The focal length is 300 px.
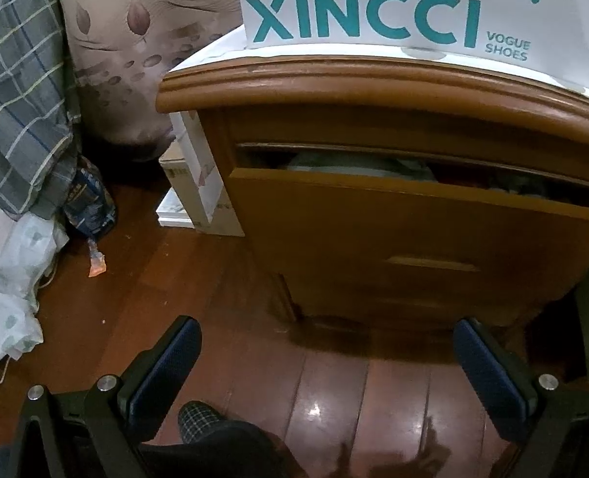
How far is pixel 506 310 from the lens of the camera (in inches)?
13.40

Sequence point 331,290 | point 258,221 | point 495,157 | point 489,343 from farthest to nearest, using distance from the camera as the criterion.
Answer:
point 331,290, point 258,221, point 495,157, point 489,343

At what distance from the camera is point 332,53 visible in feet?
0.53

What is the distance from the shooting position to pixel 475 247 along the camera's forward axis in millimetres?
257

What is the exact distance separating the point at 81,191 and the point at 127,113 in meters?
0.26

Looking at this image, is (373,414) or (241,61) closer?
(241,61)

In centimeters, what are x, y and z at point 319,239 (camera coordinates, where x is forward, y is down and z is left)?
(31.9, 0.0, -2.7)

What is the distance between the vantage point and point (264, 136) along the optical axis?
23.1 cm

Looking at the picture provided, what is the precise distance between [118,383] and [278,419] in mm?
482

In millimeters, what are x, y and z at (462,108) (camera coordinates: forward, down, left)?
(136, -73, -92)

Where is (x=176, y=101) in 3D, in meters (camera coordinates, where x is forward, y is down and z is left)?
(0.191, -0.099, 0.088)

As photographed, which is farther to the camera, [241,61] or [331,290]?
[331,290]

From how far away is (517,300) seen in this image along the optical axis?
12.37 inches

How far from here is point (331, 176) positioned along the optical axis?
25.1 centimetres

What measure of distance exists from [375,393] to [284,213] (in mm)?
366

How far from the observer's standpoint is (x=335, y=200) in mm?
264

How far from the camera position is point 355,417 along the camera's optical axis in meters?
0.44

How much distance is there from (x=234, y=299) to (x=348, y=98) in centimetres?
54.1

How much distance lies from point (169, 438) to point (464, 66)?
0.69 m

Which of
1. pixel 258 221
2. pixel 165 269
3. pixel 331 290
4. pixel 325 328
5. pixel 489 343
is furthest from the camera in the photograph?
pixel 165 269

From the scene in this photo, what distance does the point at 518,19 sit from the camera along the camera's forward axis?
10.6 cm

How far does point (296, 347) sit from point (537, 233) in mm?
448

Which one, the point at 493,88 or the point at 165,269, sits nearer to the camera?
the point at 493,88
